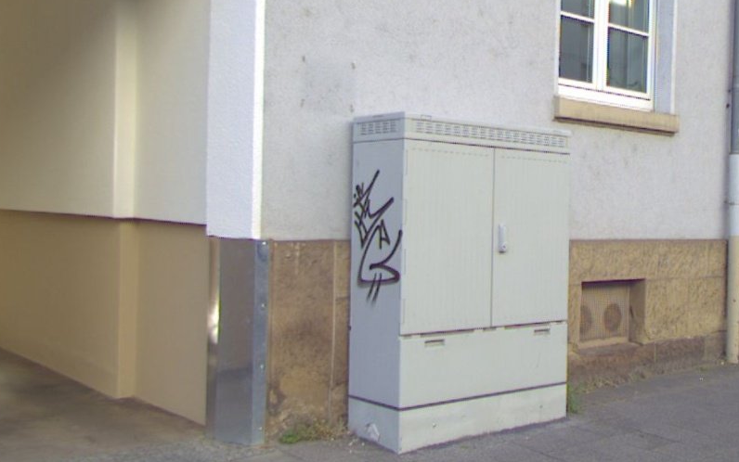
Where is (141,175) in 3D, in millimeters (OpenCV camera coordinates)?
(-1506, -357, 6426)

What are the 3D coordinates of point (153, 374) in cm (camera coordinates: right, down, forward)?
(-142, 92, 640)

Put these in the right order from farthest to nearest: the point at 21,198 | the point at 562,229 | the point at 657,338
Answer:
the point at 21,198 → the point at 657,338 → the point at 562,229

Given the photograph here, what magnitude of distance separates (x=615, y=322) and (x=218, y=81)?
379cm

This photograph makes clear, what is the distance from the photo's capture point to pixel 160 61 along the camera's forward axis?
6.20 m

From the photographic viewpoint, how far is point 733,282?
26.1ft

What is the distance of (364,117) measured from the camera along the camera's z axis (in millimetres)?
5450

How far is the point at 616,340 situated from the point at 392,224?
2885mm

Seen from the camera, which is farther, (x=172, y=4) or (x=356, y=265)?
(x=172, y=4)

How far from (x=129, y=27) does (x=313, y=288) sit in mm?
2335

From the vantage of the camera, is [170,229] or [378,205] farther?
[170,229]

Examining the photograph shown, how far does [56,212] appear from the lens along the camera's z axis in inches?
300

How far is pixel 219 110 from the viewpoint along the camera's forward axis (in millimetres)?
5408

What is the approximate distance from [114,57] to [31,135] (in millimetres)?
1780

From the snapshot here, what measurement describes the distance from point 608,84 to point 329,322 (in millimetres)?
3243

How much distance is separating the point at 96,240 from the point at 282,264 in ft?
7.30

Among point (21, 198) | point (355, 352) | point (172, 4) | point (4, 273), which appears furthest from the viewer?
point (4, 273)

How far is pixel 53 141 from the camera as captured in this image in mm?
7431

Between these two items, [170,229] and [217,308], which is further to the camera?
[170,229]

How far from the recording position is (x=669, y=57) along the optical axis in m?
7.50

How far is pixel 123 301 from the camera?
6.58m

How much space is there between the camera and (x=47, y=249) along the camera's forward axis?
7.74 m

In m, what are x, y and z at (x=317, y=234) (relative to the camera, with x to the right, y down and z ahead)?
(-0.28, 0.02, 5.44)
